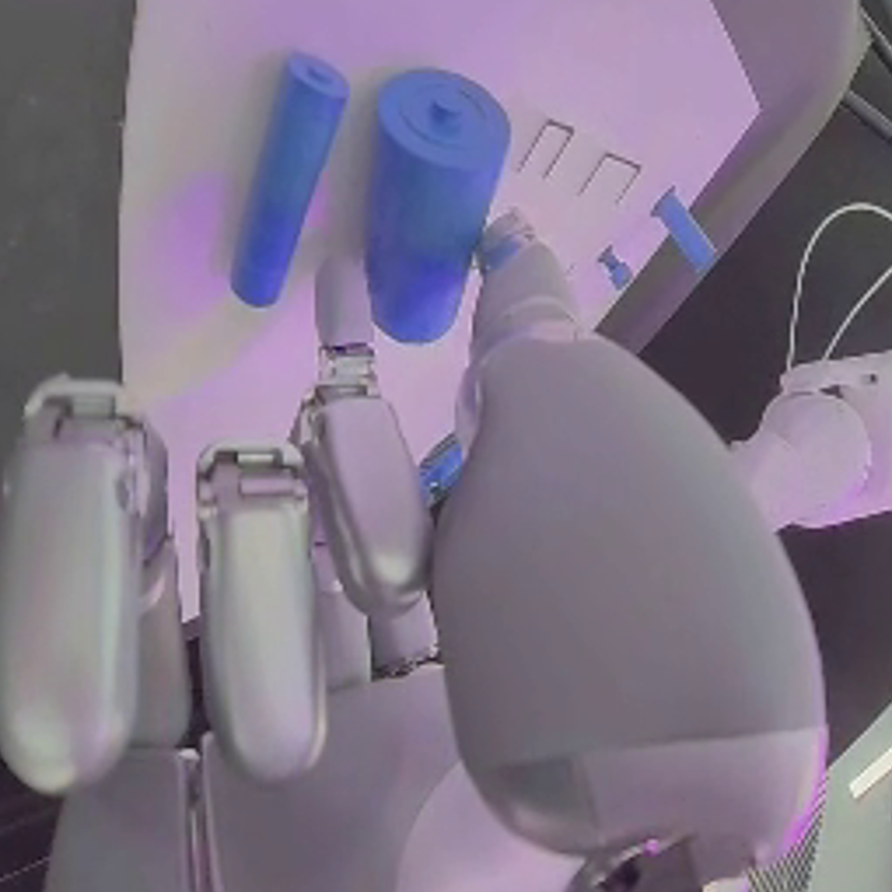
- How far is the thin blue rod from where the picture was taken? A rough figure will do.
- Roughly 95mm.
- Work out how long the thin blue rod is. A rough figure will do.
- Around 51mm, longest side.
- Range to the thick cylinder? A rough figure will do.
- 107mm or so.
